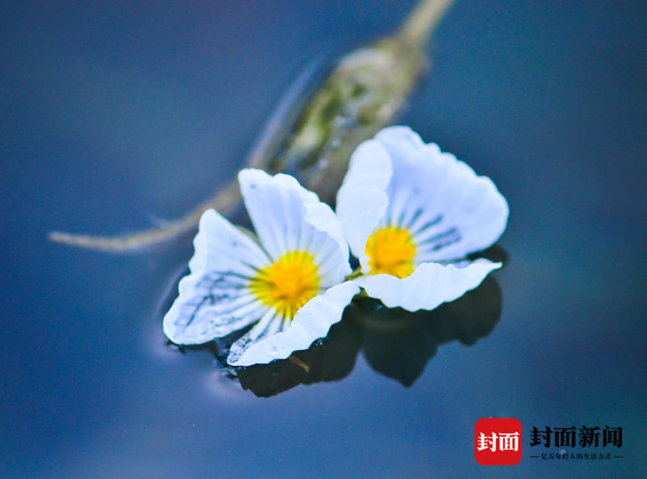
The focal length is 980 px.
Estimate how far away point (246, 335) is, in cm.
13.5
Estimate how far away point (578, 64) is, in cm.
16.4
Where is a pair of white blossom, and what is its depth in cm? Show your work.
Location: (314, 246)
Endpoints: (164, 318), (495, 189)
Size in pixels = √((495 − 164)² + (318 − 189)²) = 355 px
Physical size ≈ 4.9 cm
Depth = focal length × physical size / size in pixels = 980 × 4.9 / 355 = 13.5 cm
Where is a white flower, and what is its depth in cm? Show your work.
Location: (264, 274)
Endpoints: (202, 342), (323, 204)
Size in pixels = √((323 − 202)² + (342 − 204)²) = 184 px
Physical size ≈ 2.5 cm
Depth = focal length × physical size / size in pixels = 980 × 2.5 / 184 = 13.3 cm
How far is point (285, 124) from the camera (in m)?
0.16
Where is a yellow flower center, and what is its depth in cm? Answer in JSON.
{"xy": [287, 283], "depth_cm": 13.5}
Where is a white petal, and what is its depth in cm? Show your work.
Location: (426, 284)
Endpoints: (368, 294), (500, 266)
Size in pixels = √((500 − 368)² + (294 − 266)²) = 135 px
Physical size ≈ 1.8 cm
Depth = focal length × physical size / size in pixels = 980 × 1.8 / 135 = 13.1 cm
